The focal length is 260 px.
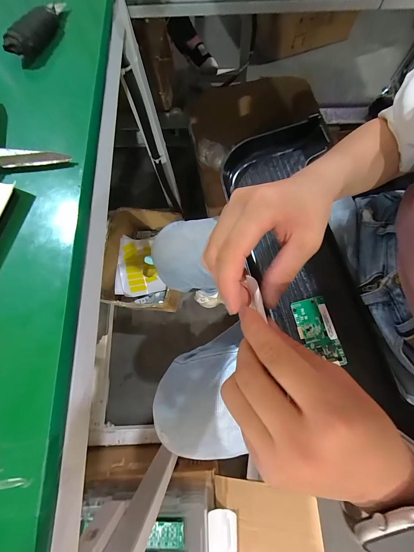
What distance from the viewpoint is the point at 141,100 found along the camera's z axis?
499 mm

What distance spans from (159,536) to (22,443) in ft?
1.926

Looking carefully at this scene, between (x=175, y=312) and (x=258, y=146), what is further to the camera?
(x=175, y=312)

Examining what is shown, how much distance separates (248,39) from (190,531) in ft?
4.949

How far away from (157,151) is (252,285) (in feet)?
1.862

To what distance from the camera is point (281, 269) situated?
18.2cm

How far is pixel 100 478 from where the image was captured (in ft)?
2.224

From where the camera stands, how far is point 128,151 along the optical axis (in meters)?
1.191

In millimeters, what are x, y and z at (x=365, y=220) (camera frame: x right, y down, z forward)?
(240, -86, 372)

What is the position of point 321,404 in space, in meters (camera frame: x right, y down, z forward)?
(0.056, 0.062, 0.127)

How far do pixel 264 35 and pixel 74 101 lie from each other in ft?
3.394

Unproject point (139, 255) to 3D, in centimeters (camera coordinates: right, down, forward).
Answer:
(-26.6, -8.7, 102.0)

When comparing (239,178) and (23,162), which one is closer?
(23,162)

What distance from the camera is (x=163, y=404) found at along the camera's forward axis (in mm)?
379

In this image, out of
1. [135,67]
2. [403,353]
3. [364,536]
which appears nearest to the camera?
[364,536]

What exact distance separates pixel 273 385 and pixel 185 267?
0.309 metres

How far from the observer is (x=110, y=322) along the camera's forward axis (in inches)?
36.45

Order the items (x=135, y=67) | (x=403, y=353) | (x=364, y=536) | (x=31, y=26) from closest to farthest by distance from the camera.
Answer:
(x=364, y=536) → (x=31, y=26) → (x=403, y=353) → (x=135, y=67)

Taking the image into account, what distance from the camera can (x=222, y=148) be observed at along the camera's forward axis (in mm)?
962

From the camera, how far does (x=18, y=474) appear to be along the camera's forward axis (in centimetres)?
18.9

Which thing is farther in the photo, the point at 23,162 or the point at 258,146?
the point at 258,146

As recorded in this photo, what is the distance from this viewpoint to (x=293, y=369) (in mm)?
140

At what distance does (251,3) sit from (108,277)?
0.809 metres
